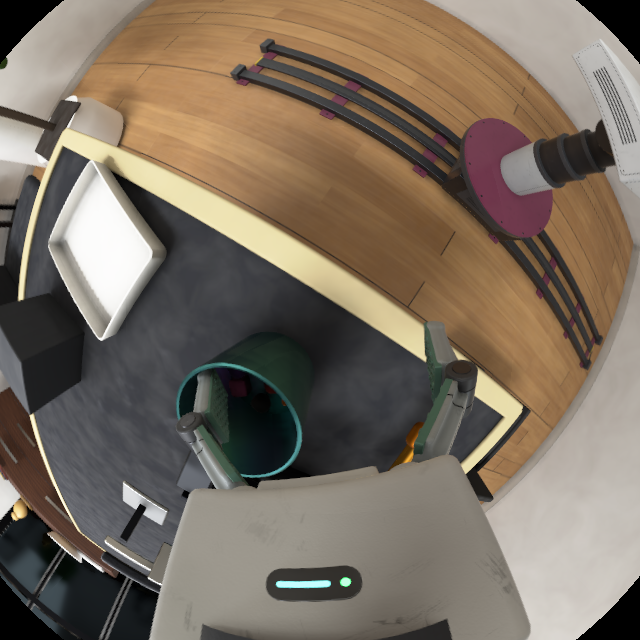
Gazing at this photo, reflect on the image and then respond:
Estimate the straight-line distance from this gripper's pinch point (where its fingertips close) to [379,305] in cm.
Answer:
9.5

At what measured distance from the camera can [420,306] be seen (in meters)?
0.96

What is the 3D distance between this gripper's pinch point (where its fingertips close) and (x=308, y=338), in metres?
0.08

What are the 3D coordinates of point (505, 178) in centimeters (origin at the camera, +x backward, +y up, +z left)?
(-57.8, 48.4, -63.5)

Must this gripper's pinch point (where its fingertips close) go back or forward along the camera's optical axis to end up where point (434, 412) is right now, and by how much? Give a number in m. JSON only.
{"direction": "back", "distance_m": 0.075}

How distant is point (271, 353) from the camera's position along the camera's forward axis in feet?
0.57

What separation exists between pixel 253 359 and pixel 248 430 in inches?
3.78

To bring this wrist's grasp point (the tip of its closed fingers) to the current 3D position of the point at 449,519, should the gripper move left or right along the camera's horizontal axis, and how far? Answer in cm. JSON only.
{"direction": "right", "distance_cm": 2.7}

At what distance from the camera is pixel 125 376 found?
0.25 meters

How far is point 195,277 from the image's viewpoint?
8.76 inches

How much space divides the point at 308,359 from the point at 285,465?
0.10 m

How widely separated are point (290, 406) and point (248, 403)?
128 mm

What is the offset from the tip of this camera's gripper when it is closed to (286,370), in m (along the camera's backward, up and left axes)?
(-0.009, -0.007, 0.023)

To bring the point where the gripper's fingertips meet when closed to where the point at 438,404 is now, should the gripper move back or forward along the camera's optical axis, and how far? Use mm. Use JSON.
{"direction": "back", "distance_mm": 72}

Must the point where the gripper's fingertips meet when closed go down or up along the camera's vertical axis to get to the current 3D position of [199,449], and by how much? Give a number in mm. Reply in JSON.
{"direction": "down", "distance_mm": 32}

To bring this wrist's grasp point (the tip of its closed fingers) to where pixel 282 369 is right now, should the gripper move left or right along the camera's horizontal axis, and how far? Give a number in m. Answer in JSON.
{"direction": "left", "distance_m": 0.025}

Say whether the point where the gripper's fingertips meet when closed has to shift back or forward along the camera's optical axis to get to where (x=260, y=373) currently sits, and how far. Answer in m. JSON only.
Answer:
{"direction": "back", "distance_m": 0.018}

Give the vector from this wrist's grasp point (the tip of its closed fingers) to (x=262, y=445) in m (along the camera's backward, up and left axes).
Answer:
(-0.031, -0.079, 0.049)

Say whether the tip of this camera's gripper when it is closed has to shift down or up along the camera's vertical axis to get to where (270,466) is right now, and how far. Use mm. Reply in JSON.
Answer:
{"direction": "down", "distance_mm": 79}

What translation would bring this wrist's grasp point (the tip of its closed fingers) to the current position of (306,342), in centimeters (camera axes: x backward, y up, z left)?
(-8.3, 0.5, 1.3)
